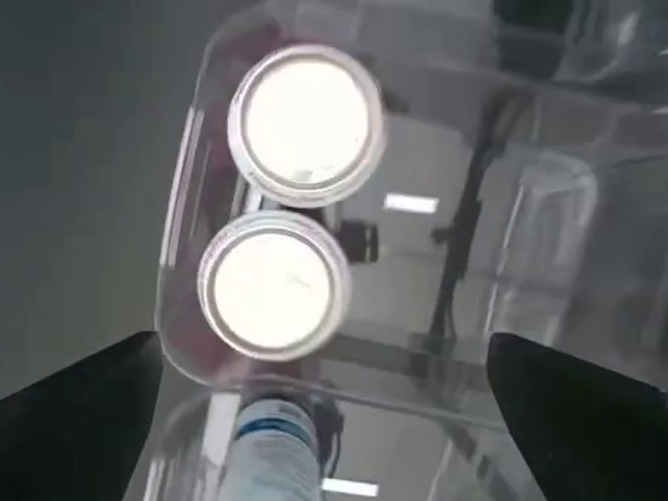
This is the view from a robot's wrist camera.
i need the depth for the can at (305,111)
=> Approximately 0.182 meters.
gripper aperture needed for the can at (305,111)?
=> My estimate is 0.060 meters.
